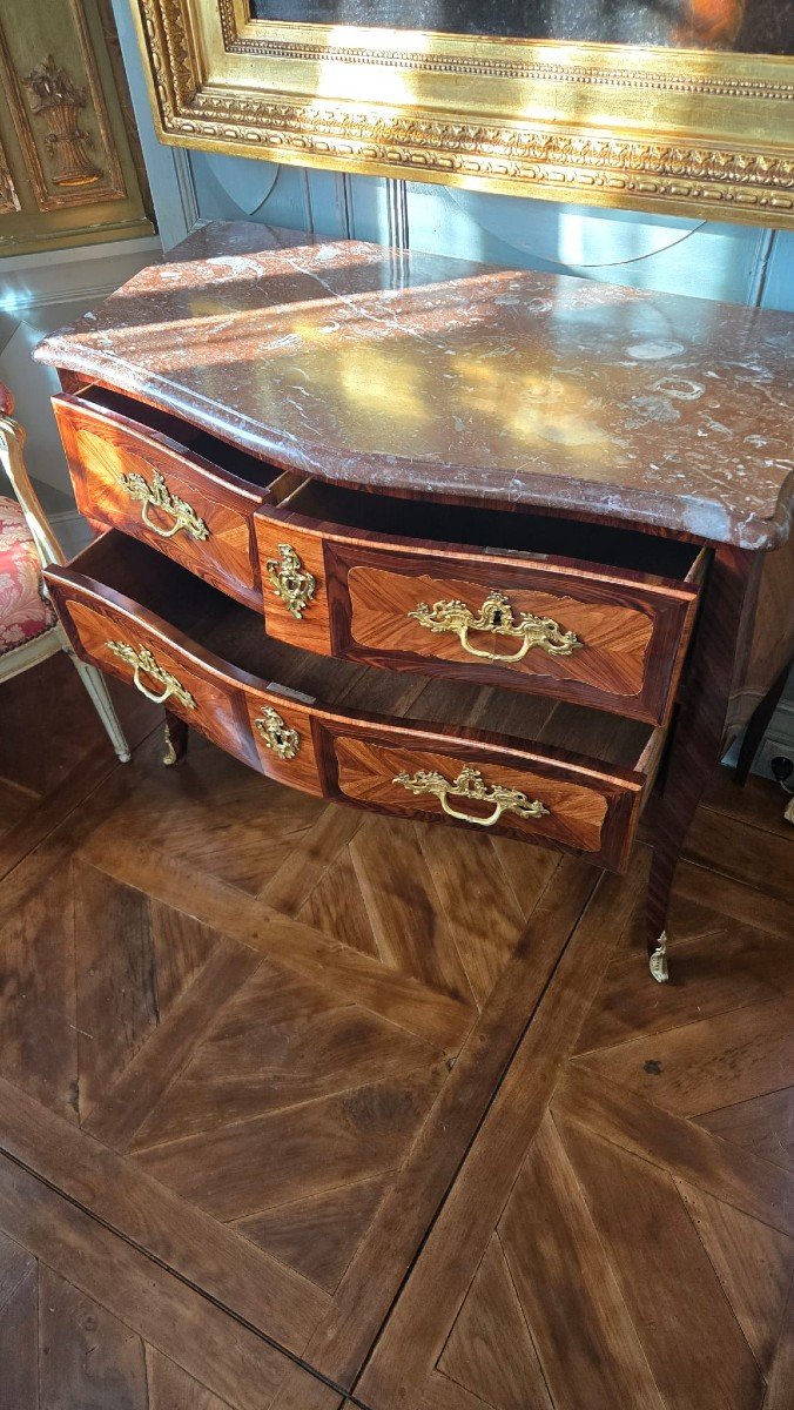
Estimate the camera's range to the open drawer at (360, 713). [m] Around 1.98 m.
Estimate the camera's range to the upper open drawer at (484, 597). [m] Around 1.76 m.
Estimate the camera's range to the gilt bronze drawer handle at (497, 625). [m] Around 1.78 m.
Estimate the camera's range to the spot at (681, 457). [m] Around 1.71 m.
